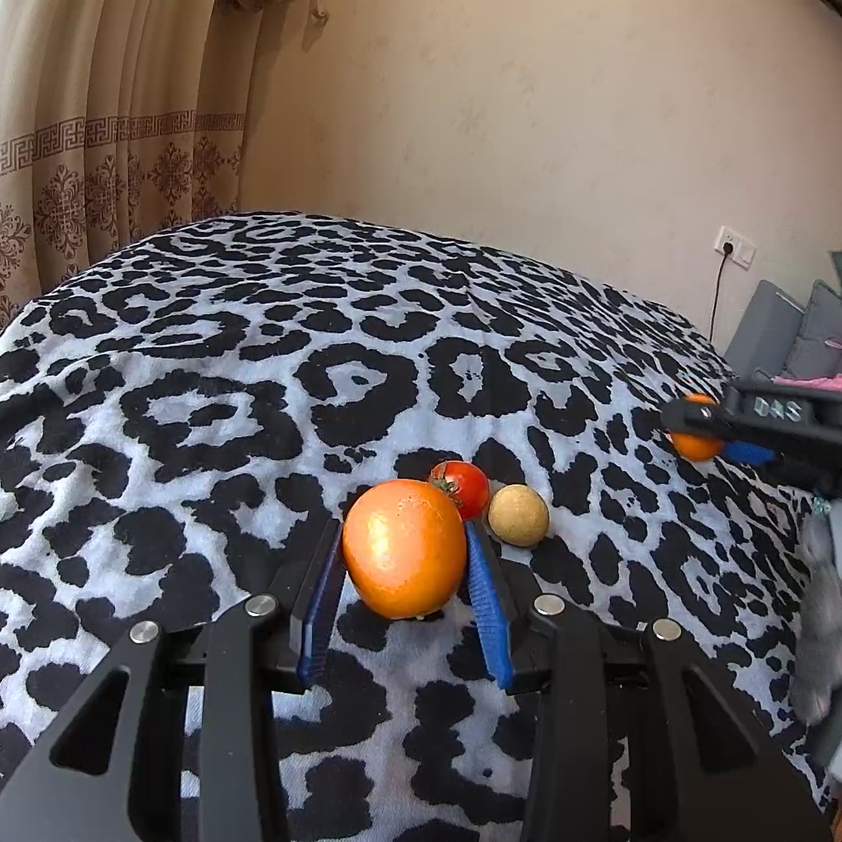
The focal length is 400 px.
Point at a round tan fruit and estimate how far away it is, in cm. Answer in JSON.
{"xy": [517, 514], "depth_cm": 15.8}
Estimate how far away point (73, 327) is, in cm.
19.3
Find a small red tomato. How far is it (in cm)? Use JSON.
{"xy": [461, 486], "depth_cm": 16.1}
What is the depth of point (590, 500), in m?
0.195
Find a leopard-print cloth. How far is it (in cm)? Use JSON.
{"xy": [214, 402], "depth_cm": 18.9}
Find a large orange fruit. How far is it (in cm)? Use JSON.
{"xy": [405, 548], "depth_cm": 9.9}
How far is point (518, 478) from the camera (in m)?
0.197
